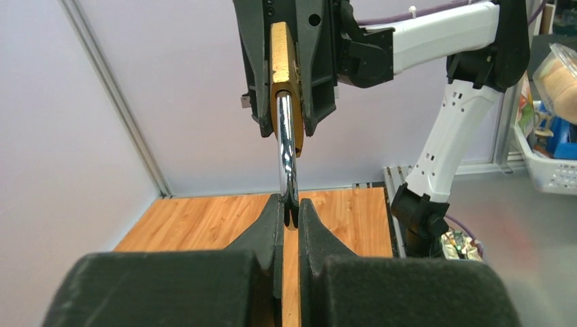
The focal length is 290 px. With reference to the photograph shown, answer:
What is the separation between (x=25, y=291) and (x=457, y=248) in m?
0.866

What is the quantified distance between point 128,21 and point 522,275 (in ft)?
3.294

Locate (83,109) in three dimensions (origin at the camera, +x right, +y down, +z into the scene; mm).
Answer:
(-539, -147, 745)

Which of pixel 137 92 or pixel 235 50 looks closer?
pixel 235 50

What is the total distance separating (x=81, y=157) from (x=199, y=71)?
368 mm

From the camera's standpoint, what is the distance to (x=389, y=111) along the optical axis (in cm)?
76.1

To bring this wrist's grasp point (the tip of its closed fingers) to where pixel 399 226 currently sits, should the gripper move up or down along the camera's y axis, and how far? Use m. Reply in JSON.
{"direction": "down", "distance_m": 0.115}

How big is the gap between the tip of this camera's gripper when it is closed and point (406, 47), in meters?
0.271

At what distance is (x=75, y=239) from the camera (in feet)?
2.279

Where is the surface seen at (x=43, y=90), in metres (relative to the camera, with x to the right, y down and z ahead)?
(-0.562, -0.171, 0.651)

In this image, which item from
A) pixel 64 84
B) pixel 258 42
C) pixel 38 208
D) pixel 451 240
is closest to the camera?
pixel 258 42

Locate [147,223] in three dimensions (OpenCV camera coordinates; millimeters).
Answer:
(-421, 164, 839)

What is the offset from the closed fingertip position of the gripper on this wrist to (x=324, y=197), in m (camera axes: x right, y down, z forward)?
(0.084, 0.064, 0.643)

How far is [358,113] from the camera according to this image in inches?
30.54

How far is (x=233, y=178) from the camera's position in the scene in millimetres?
952

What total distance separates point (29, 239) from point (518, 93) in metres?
1.114

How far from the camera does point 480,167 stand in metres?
0.767

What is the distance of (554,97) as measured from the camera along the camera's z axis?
1.953 ft

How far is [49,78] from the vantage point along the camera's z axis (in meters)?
0.666

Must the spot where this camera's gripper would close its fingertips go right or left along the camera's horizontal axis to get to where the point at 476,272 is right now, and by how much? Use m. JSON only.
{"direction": "right", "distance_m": 0.022}

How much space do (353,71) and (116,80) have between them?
77.5cm

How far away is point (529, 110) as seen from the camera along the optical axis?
0.682m

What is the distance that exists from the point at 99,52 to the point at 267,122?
0.836 m

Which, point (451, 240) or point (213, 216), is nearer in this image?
point (451, 240)

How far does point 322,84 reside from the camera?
0.211m

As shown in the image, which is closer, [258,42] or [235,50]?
[258,42]

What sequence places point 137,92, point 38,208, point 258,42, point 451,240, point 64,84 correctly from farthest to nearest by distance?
1. point 137,92
2. point 64,84
3. point 38,208
4. point 451,240
5. point 258,42
